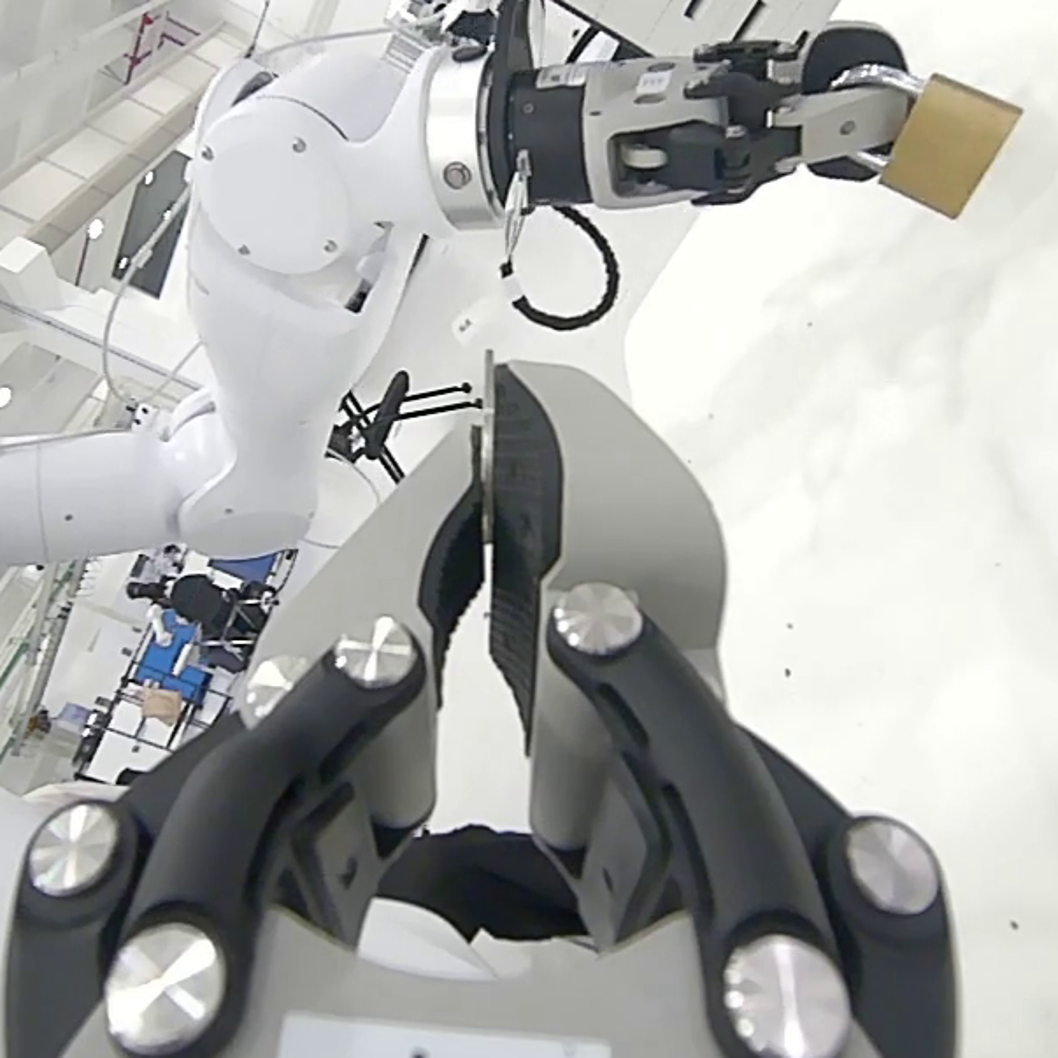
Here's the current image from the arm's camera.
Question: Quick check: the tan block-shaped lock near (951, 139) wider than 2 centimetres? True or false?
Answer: true

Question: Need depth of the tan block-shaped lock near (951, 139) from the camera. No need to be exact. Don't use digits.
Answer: twenty-nine centimetres

